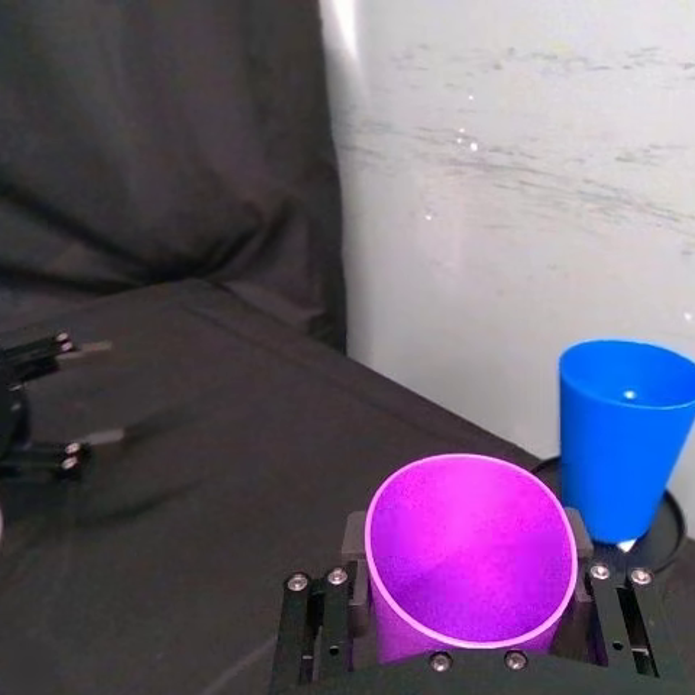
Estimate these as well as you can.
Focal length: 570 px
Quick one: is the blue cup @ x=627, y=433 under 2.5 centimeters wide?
nope

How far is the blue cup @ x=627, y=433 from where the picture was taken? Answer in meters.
0.228 meters or so.

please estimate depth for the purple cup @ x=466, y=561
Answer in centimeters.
About 17.1 centimeters.

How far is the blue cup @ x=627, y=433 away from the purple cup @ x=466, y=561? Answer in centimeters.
It's about 9.5 centimeters.

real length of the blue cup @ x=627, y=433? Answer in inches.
3.7 inches, roughly.

